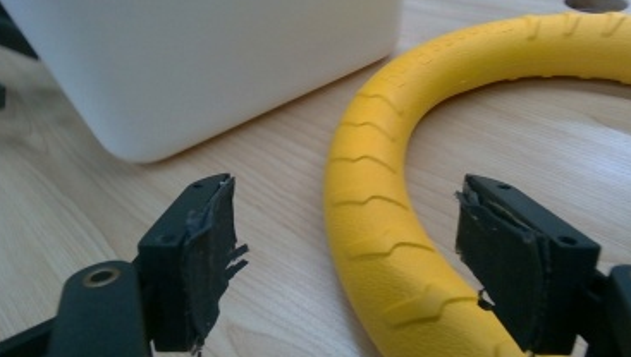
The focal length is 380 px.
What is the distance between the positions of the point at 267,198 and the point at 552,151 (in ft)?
0.559

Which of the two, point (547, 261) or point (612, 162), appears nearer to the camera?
point (547, 261)

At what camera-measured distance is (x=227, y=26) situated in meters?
0.216

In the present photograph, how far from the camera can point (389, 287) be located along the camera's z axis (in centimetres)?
13.1

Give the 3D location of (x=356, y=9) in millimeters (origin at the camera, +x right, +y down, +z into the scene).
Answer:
(29, -119, 262)

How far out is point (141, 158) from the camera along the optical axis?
23.9 centimetres

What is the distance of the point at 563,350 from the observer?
71 mm

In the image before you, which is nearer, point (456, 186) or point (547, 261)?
point (547, 261)

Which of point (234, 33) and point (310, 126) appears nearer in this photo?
point (234, 33)

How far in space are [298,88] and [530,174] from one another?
0.161 meters

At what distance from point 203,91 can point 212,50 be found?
1.03 inches

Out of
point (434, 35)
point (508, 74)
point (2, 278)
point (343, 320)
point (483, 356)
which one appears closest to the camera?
point (483, 356)

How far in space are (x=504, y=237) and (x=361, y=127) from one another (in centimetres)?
12.4

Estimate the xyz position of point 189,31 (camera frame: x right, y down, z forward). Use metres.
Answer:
(-0.069, -0.081, 0.205)

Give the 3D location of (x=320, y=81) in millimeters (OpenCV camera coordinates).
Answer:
(4, -73, 282)

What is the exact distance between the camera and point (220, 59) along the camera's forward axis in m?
0.225

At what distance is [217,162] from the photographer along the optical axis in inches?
9.69

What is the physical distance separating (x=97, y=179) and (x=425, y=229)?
0.691 feet

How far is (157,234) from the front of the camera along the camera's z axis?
7.0 cm

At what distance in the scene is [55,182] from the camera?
0.821 ft

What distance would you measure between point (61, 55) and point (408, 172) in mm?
194

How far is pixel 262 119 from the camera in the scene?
27.4 cm

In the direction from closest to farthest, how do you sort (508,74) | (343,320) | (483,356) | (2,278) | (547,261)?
(547,261) → (483,356) → (343,320) → (2,278) → (508,74)
